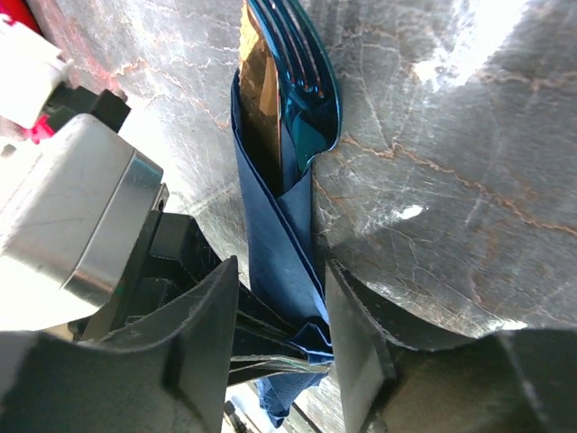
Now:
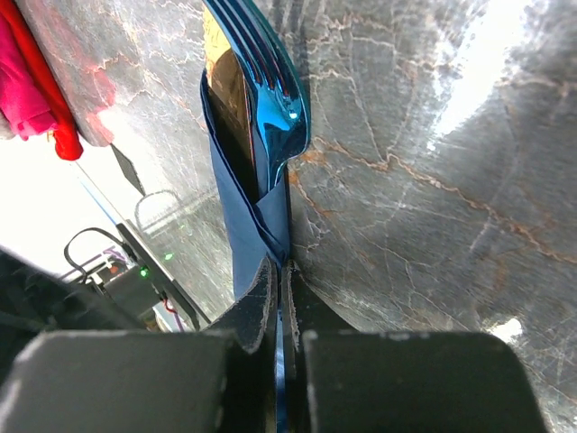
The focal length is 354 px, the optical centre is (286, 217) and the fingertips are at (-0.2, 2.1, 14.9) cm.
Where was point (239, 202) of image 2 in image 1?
[261, 197]
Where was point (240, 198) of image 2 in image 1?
[262, 192]
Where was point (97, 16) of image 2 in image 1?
[119, 25]
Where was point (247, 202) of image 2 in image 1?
[270, 196]
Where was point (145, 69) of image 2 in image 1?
[165, 74]
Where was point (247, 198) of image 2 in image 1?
[271, 192]
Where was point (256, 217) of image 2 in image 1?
[280, 210]
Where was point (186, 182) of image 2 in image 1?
[200, 179]
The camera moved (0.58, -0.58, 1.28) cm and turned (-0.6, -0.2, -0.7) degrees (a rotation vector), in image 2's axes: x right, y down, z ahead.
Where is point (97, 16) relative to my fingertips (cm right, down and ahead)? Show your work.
Match in image 1: (119, 25)
Lens distortion: small
With the camera's turn undone = (119, 25) rotated by (0.6, 0.2, 0.7) degrees = (122, 18)
Shift in x = 122 - 97 = 25 px
Pixels from centre = 122 - 286 = -164 px
Depth = (focal length * move right - pixels from centre * move ahead) / shift = (354 * 0.58 - (-164) * 1.28) / 25 = (205.32 - (-209.92)) / 25 = 415.24 / 25 = 16.6 cm
Right of the camera ≈ -9.0 cm
Down from the camera ≈ -9.6 cm
Offset = (right, down, depth) - fingertips = (-9.0, -9.6, 16.6) - (-0.2, 2.1, 14.9) = (-8.8, -11.7, 1.7) cm
Would the fingertips close on that exact spot? no
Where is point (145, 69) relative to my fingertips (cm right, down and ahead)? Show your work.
Match in image 1: (165, 74)
Lens distortion: small
With the camera's turn undone = (165, 74) rotated by (0.6, 0.2, 0.7) degrees = (168, 68)
Shift in x = 168 - 145 = 23 px
Pixels from centre = 168 - 286 = -118 px
Depth = (focal length * move right - pixels from centre * move ahead) / shift = (354 * 0.58 - (-118) * 1.28) / 23 = (205.32 - (-151.04)) / 23 = 356.36 / 23 = 15.5 cm
Right of the camera = (x - centre x) * depth / focal length = (145 - 286) * 15.5 / 354 = -6.2 cm
Down from the camera = (y - centre y) * depth / focal length = (69 - 217) * 15.5 / 354 = -6.5 cm
Offset = (right, down, depth) - fingertips = (-6.2, -6.5, 15.5) - (-0.2, 2.1, 14.9) = (-6.0, -8.6, 0.6) cm
Would the fingertips close on that exact spot? no
